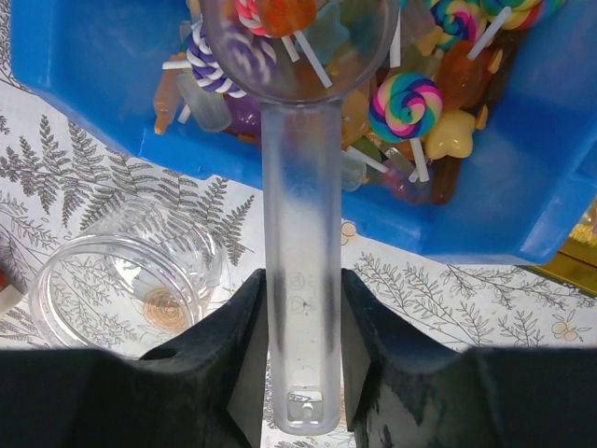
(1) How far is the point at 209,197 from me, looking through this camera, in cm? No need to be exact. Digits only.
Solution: 24
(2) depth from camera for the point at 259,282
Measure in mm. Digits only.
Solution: 125
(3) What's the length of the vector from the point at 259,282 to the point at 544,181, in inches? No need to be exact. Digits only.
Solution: 3
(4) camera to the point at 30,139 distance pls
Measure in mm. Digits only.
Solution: 233
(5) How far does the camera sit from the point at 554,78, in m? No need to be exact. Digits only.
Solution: 0.12
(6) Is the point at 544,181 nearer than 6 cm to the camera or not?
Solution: no
